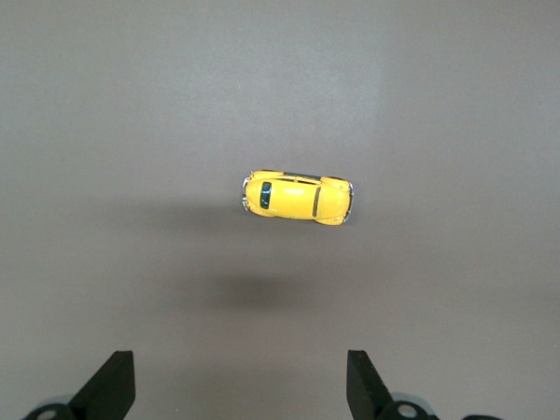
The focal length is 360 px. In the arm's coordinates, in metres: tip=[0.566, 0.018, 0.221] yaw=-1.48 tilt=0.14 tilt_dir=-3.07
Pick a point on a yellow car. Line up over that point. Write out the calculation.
Yellow car: at (273, 193)
Where the gripper would land: (254, 232)
Gap right in the picture ≈ 0.020 m
Gap up in the picture ≈ 0.045 m
Picture right, in the arm's axes = (cos(yaw), sin(yaw)) = (cos(-1.48), sin(-1.48)) = (0.091, -0.996)
Picture up, in the arm's axes = (-sin(yaw), cos(yaw)) = (0.996, 0.091)
Move = gap right · picture right + gap up · picture up = 0.020 · (0.091, -0.996) + 0.045 · (0.996, 0.091) = (0.047, -0.016) m
New position = tip + move = (0.566, 0.018) + (0.047, -0.016) = (0.613, 0.002) m
Distance to move = √(0.047² + (-0.016)²) = 0.050 m
Lined up before moving (within 0.02 m)? 0.050 ≥ 0.02, so no
